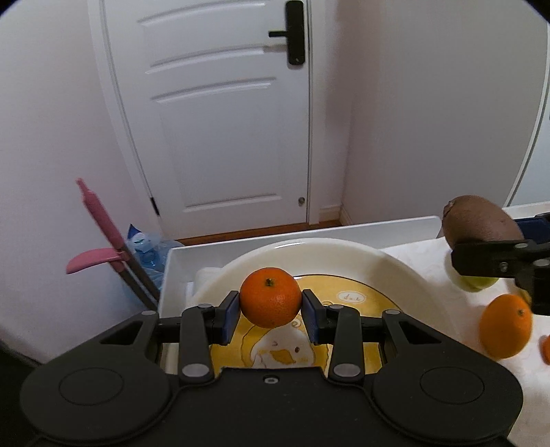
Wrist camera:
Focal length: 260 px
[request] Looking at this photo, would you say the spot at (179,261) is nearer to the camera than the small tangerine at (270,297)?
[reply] No.
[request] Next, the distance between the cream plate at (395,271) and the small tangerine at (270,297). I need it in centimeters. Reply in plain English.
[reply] About 10.9 cm apart.
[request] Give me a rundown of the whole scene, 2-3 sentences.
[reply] A black gripper holds a round orange fruit above a pale plate with a yellow ring. On the right, another dark gripper-like device is by a brown round object, with more orange and yellow-green items on a white surface. A white door with a black handle is in the background, and a pink rod-like item and something blue are on the left.
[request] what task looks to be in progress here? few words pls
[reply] Moving an orange fruit over a plate
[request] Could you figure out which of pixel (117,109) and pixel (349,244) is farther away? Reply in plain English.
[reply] The farther one is pixel (117,109).
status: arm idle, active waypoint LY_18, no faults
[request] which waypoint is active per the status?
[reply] LY_18
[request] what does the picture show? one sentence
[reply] A two-fingered black gripper holding an orange fruit over a round plate, with a white door behind and more round produce-like items to the right.
